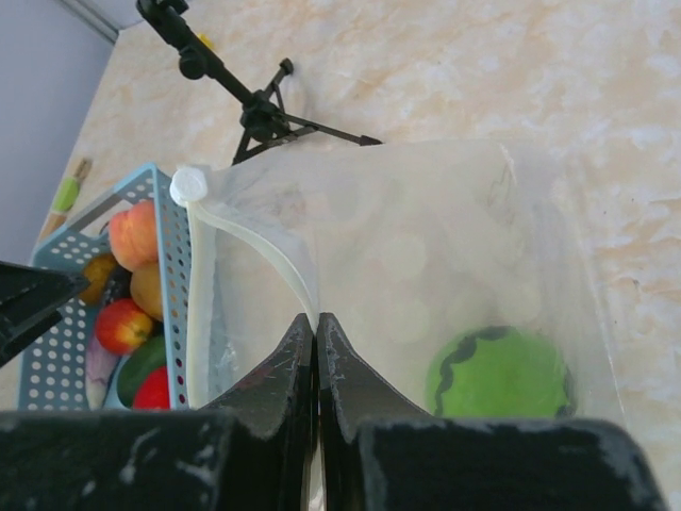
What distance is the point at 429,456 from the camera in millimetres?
32

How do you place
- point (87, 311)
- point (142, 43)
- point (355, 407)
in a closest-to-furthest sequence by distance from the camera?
point (355, 407)
point (87, 311)
point (142, 43)

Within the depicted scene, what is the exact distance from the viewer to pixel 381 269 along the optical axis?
14.13 inches

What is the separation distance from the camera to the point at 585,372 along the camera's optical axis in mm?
286

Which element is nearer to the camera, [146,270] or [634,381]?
[634,381]

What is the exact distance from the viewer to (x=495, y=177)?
35.6 cm

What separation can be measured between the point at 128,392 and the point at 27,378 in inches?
5.10

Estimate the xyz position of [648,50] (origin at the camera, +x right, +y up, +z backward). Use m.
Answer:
(0.226, 0.151, -0.341)

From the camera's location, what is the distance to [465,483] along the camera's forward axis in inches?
1.22

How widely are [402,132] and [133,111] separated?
0.478 m

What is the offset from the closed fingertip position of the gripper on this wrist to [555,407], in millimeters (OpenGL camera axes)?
(139, -71, -132)

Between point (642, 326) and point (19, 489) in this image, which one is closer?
point (19, 489)

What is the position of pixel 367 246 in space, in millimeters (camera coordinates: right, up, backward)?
(21, 7, -369)

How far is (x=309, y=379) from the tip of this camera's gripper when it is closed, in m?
0.052

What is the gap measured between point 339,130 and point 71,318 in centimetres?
37.4

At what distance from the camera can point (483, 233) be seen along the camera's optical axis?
1.128ft

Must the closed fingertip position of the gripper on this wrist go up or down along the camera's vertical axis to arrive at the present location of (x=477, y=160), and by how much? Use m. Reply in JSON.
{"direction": "up", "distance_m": 0.097}

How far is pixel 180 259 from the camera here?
430 millimetres

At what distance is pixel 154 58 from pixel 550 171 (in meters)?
0.644

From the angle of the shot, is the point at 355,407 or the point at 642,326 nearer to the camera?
the point at 355,407

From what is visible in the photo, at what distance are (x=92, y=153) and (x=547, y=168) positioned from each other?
2.200ft

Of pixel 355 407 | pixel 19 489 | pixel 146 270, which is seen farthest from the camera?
pixel 146 270

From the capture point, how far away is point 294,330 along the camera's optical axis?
125 millimetres

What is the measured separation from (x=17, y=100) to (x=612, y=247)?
867 millimetres

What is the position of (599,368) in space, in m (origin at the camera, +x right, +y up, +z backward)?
(0.159, -0.070, -0.284)

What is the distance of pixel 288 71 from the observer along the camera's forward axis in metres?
0.528

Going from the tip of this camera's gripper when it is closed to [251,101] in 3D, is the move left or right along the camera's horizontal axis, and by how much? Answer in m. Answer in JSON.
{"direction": "left", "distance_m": 0.076}
